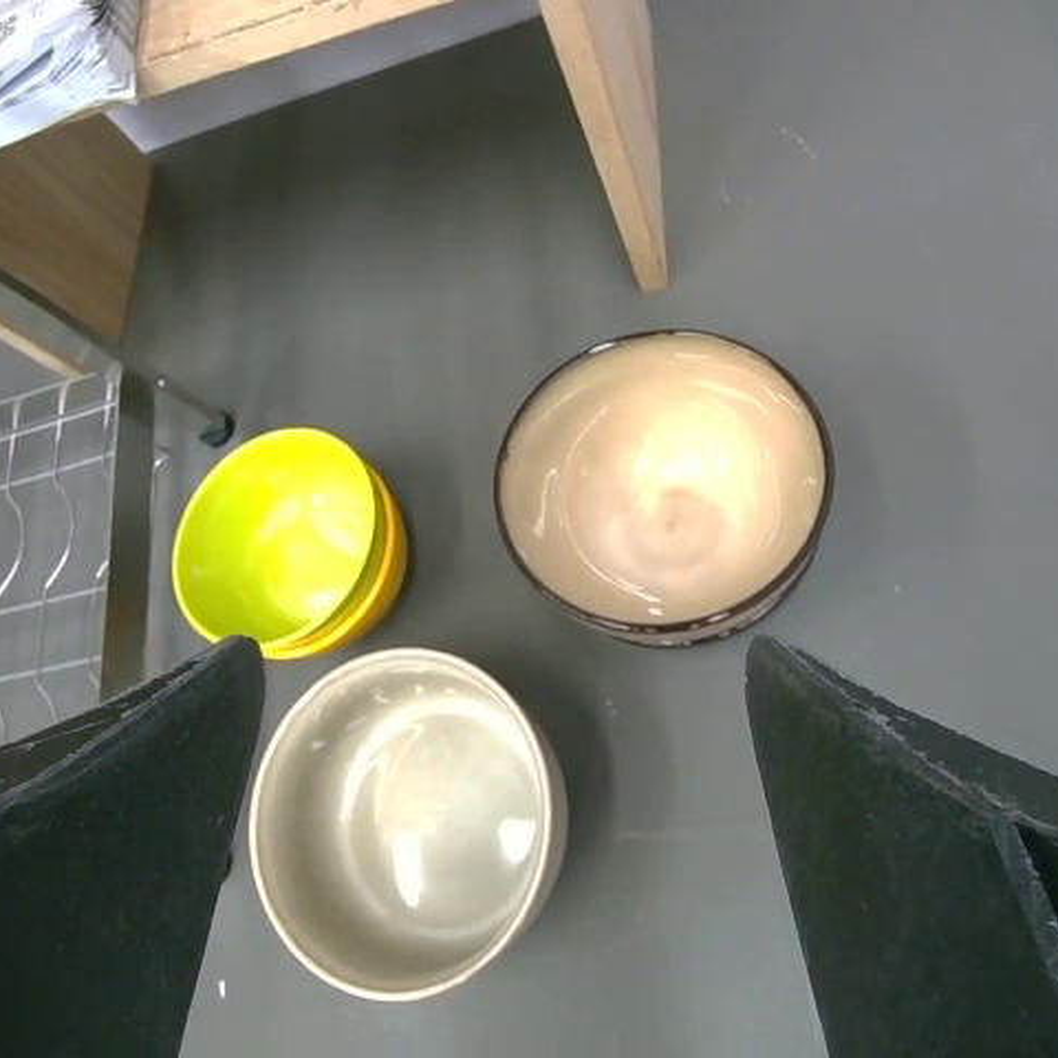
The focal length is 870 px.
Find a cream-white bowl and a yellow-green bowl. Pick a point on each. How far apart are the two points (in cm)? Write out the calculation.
Cream-white bowl: at (408, 810), depth ≈ 42.5 cm
Yellow-green bowl: at (272, 552), depth ≈ 45.9 cm
Gap in the image plane ≈ 14.8 cm
Depth gap = 45.9 − 42.5 = 3.4 cm
Distance = √(gap in the image plane² + depth gap²) = √(14.8² + 3.4²) = 15.2 cm
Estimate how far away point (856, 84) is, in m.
0.483
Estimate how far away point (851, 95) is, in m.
0.480
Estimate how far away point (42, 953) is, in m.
0.079
